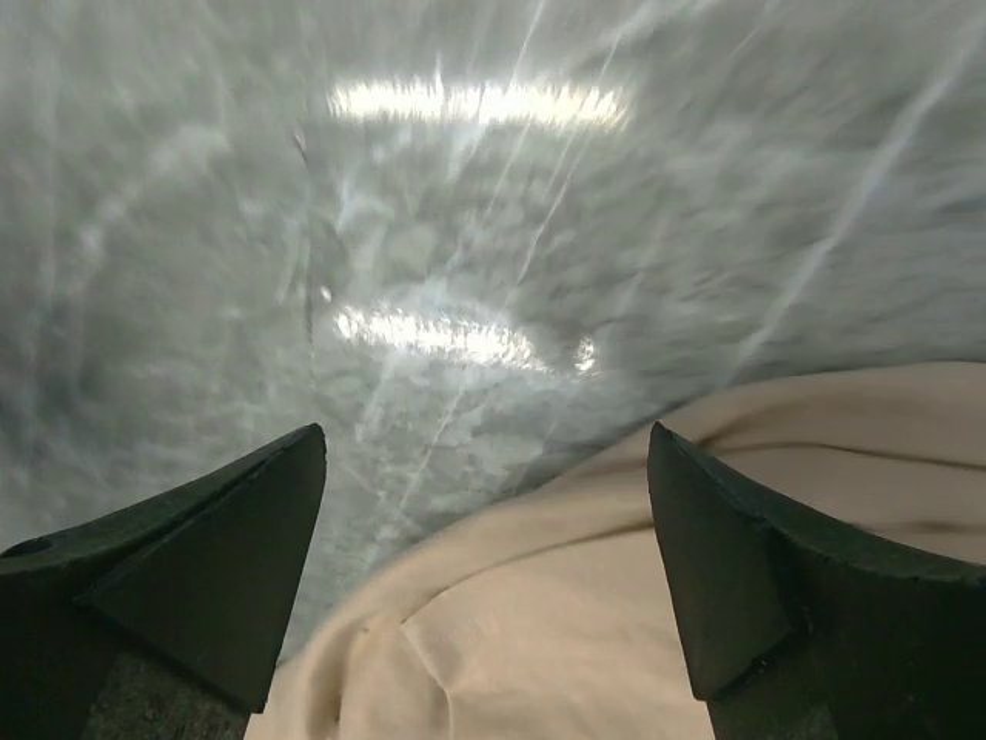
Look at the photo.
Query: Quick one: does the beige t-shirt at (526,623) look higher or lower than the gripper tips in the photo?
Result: lower
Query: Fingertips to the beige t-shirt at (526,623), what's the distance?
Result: 3.8 inches
